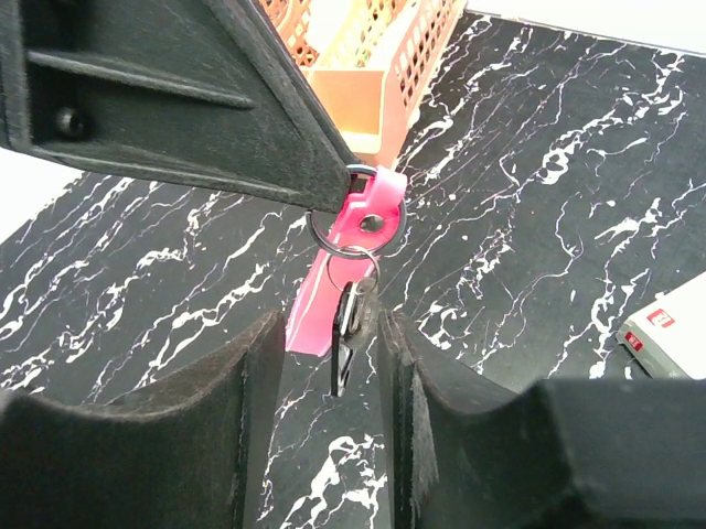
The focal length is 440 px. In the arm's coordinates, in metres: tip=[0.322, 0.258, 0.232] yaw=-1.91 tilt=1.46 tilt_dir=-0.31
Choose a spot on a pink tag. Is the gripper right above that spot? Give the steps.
Pink tag: pixel (322, 309)
Where the gripper would land: (330, 317)
Offset right in the picture: about -0.004 m
Offset up in the picture: about 0.004 m
Picture right, in the arm's axes = (cos(yaw), sin(yaw)) = (cos(-1.91), sin(-1.91)) = (-0.333, -0.943)
Picture up, in the arm's axes = (-sin(yaw), cos(yaw)) = (0.943, -0.333)
Move = offset right * picture right + offset up * picture up = -0.004 * (-0.333, -0.943) + 0.004 * (0.943, -0.333) = (0.005, 0.002) m
Target = tip + move = (0.322, 0.258) + (0.005, 0.002) = (0.327, 0.260) m
Distance to move = sqrt(0.005^2 + 0.002^2) = 0.005 m
Lined up (within 0.02 m)? 0.005 < 0.02, so yes
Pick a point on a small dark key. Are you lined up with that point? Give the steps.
Small dark key: pixel (346, 331)
Where the gripper would land: (330, 317)
Offset right in the picture: about 0.006 m
Offset up in the picture: about -0.006 m
Picture right, in the arm's axes = (cos(yaw), sin(yaw)) = (cos(-1.91), sin(-1.91)) = (-0.333, -0.943)
Picture up, in the arm's axes = (-sin(yaw), cos(yaw)) = (0.943, -0.333)
Move = offset right * picture right + offset up * picture up = 0.006 * (-0.333, -0.943) + (-0.006) * (0.943, -0.333) = (-0.008, -0.004) m
Target = tip + move = (0.322, 0.258) + (-0.008, -0.004) = (0.314, 0.254) m
Distance to move = sqrt((-0.008)^2 + (-0.004)^2) = 0.009 m
Lined up (within 0.02 m)? 0.009 < 0.02, so yes
